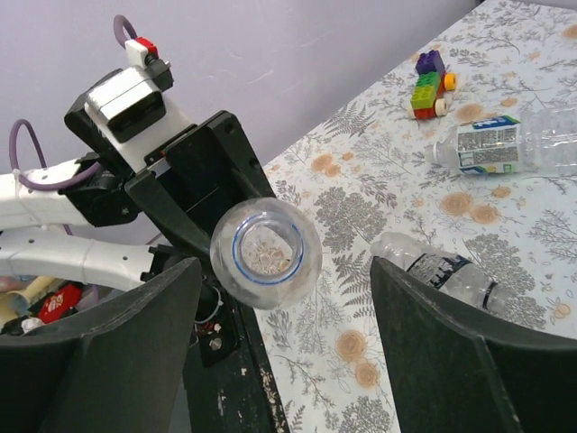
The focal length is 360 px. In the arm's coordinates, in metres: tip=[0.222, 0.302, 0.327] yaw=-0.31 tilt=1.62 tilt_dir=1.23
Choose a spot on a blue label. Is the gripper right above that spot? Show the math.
Blue label: at (503, 121)
Where the gripper would land: (447, 428)
Offset right in the picture ≈ 0.175 m
Offset up in the picture ≈ 0.301 m
Picture right, in the arm's axes = (cos(yaw), sin(yaw)) = (cos(-0.31), sin(-0.31)) = (0.952, -0.305)
Picture up, in the arm's axes = (-sin(yaw), cos(yaw)) = (0.305, 0.952)
Move = offset right * picture right + offset up * picture up = 0.175 * (0.952, -0.305) + 0.301 * (0.305, 0.952) = (0.258, 0.233) m
Target = tip + move = (0.222, 0.302) + (0.258, 0.233) = (0.480, 0.535) m
Distance to move = sqrt(0.258^2 + 0.233^2) = 0.348 m
Lined up (within 0.02 m)? 0.348 >= 0.02, so no
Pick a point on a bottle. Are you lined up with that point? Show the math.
Bottle: at (445, 271)
Where the gripper would land: (447, 428)
Offset right in the picture ≈ 0.050 m
Offset up in the picture ≈ 0.134 m
Picture right, in the arm's axes = (cos(yaw), sin(yaw)) = (cos(-0.31), sin(-0.31)) = (0.952, -0.305)
Picture up, in the arm's axes = (-sin(yaw), cos(yaw)) = (0.305, 0.952)
Move = offset right * picture right + offset up * picture up = 0.050 * (0.952, -0.305) + 0.134 * (0.305, 0.952) = (0.088, 0.112) m
Target = tip + move = (0.222, 0.302) + (0.088, 0.112) = (0.310, 0.414) m
Distance to move = sqrt(0.088^2 + 0.112^2) = 0.142 m
Lined up (within 0.02 m)? 0.142 >= 0.02, so no
